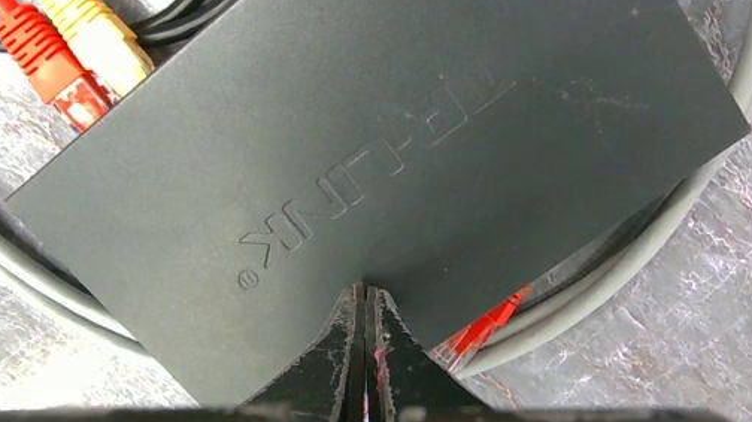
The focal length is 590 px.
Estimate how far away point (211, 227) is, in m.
0.147
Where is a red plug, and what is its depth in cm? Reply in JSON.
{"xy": [64, 84], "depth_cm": 14.8}
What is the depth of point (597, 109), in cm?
13.7
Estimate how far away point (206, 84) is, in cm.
13.7
